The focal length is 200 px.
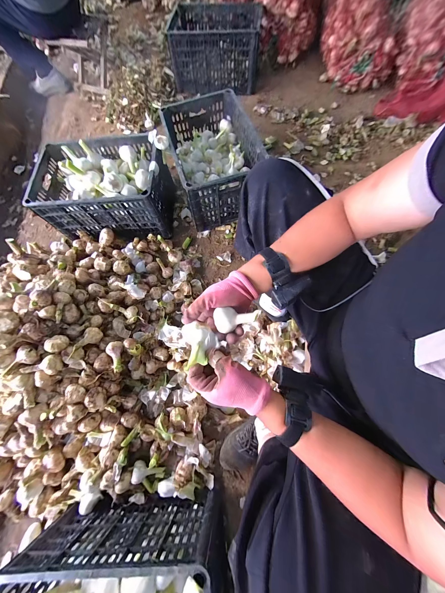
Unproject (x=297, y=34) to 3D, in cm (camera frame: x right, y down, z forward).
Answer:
(37.6, -132.5, 101.5)

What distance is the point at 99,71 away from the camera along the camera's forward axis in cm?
109.8

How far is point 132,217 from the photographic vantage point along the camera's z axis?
72.8 cm

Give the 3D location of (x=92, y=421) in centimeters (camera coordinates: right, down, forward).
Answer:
(-37.2, 35.9, 57.8)

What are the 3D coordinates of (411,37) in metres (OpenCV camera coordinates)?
(0.905, -1.241, 0.962)

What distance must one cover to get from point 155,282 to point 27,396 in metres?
0.467

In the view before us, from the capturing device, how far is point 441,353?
158 mm

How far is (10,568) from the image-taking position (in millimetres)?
402

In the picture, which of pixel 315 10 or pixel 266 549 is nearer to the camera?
pixel 266 549

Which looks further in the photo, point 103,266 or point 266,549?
point 103,266

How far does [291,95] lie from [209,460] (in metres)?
1.741

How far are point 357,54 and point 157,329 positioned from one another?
1.538m

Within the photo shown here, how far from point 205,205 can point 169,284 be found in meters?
0.320

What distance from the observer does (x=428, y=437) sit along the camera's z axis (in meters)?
0.167

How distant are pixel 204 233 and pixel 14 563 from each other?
3.201ft

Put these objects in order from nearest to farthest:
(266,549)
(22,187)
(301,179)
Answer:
1. (266,549)
2. (301,179)
3. (22,187)

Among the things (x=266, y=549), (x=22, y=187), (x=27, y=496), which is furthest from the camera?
(x=22, y=187)

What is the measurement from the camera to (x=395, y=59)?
0.999 metres

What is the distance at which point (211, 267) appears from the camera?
31.70 inches

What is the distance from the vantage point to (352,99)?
1.060 metres

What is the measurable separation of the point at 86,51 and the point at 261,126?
901 millimetres

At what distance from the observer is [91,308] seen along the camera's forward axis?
25.19 inches

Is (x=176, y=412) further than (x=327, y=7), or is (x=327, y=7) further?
(x=327, y=7)
